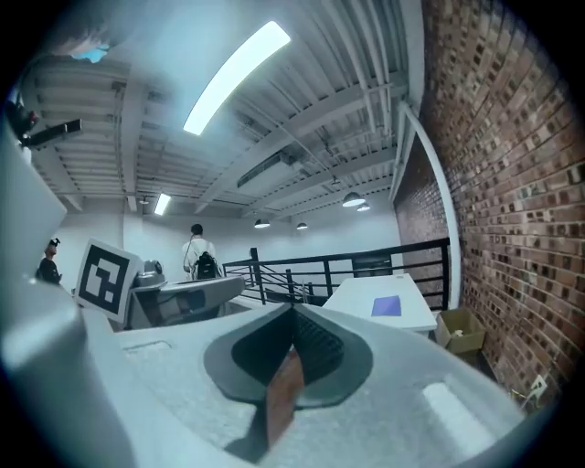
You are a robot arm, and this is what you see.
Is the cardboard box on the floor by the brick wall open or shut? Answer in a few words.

It is open

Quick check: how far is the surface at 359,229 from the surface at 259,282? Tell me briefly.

The distance is about 5.45 m.

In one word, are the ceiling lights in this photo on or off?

On

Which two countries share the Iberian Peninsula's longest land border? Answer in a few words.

Spain and Portugal

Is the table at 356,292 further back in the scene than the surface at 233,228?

no

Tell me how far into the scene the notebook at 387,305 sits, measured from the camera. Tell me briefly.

Approximately 0.64 m.

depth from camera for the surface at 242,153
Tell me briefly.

It's about 2.28 m away.

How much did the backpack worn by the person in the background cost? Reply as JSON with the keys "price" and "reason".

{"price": null, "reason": "The photo can't show what the backpack cost."}

